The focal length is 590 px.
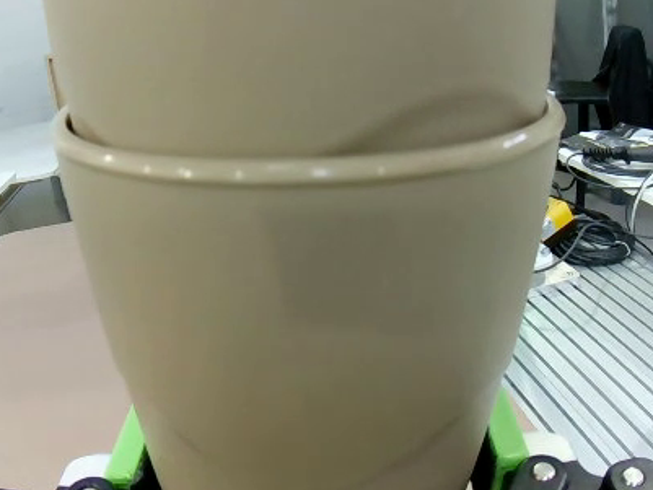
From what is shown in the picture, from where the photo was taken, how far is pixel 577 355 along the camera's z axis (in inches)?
28.39

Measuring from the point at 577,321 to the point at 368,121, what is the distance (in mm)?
833

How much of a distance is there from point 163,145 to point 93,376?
53.5cm

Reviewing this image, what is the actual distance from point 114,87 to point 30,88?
3.51 metres

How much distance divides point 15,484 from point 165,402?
421 mm

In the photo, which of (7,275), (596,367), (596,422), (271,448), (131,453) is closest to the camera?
(271,448)

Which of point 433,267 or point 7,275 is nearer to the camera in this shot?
point 433,267

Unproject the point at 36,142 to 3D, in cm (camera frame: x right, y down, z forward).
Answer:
(-123.4, -43.6, 228.6)

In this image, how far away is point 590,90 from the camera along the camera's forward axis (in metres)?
2.67

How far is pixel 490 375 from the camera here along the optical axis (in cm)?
8.1

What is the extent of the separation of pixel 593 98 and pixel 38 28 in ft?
9.79

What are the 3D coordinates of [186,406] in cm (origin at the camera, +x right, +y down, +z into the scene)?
(-1.8, 2.2, 7.5)

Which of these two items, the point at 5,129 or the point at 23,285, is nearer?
the point at 23,285

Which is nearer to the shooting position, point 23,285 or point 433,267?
point 433,267

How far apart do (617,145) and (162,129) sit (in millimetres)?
1234

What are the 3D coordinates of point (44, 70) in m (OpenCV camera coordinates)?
(-1.603, -1.001, 3.013)

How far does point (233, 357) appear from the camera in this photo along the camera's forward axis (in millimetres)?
67

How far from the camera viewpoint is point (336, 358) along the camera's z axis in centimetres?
6.7

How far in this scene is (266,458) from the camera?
0.253ft

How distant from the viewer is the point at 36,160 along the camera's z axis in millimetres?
1919

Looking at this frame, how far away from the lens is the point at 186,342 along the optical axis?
0.222 ft

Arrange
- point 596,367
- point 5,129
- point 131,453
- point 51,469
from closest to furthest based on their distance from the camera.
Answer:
point 131,453
point 51,469
point 596,367
point 5,129

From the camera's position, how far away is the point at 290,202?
0.06m
